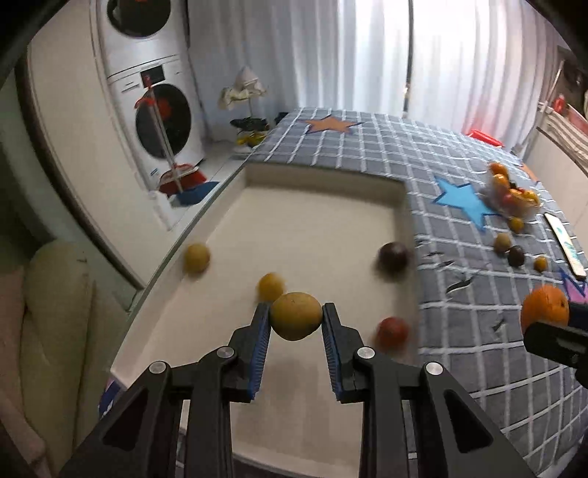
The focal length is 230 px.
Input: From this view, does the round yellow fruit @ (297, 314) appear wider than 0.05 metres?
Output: No.
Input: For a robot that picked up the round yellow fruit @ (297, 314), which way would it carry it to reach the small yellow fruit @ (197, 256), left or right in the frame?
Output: Left.
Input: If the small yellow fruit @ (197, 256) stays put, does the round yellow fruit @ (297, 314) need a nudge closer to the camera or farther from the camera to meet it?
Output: Farther.
